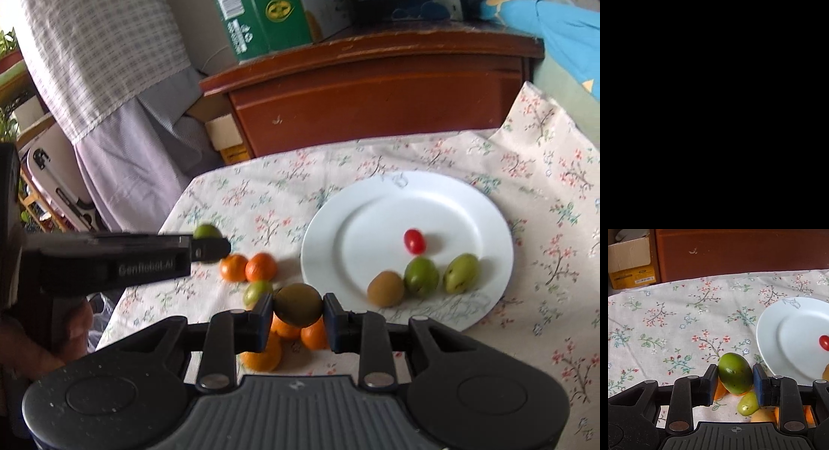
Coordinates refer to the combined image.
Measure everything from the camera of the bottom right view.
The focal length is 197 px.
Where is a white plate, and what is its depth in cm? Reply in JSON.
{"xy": [790, 323], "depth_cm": 31.1}
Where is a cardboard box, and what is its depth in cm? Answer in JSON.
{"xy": [629, 263], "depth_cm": 41.0}
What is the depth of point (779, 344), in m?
0.28
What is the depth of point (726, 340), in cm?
28.1
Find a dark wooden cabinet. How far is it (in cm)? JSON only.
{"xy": [750, 244], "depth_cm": 34.7}
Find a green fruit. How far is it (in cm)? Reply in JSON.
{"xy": [734, 372], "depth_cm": 13.9}
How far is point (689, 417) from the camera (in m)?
0.07
